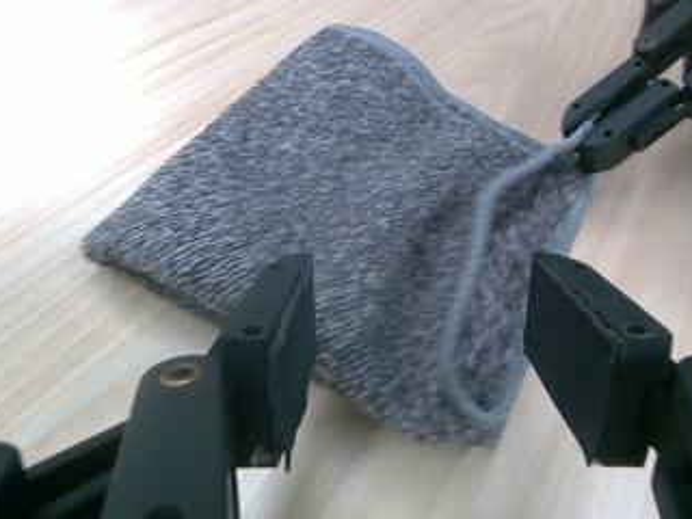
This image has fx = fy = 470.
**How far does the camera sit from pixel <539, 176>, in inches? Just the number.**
7.4

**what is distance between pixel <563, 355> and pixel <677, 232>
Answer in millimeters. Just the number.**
171

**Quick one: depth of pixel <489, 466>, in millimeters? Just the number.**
141

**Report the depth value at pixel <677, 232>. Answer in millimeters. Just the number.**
207

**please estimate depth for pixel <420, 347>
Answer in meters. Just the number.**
0.145

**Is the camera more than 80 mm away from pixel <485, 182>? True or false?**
True.

